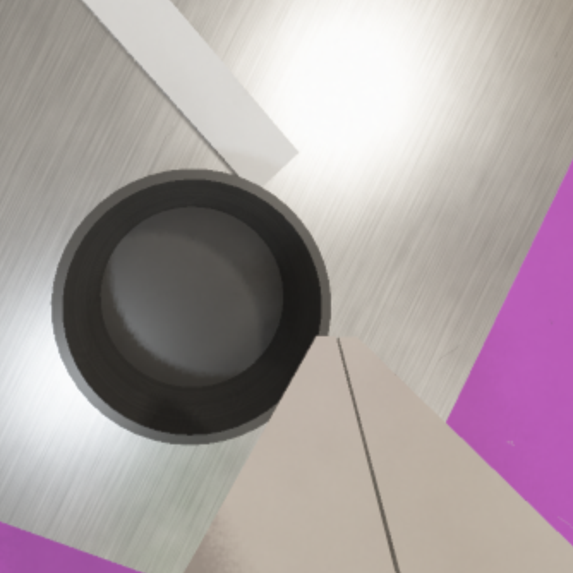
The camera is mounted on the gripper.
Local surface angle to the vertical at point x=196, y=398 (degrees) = 8
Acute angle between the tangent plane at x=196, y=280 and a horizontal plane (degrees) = 0
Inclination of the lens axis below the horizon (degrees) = 77
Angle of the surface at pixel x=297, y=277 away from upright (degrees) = 7
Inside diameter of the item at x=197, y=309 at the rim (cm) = 9.8
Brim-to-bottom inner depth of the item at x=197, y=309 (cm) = 4.8
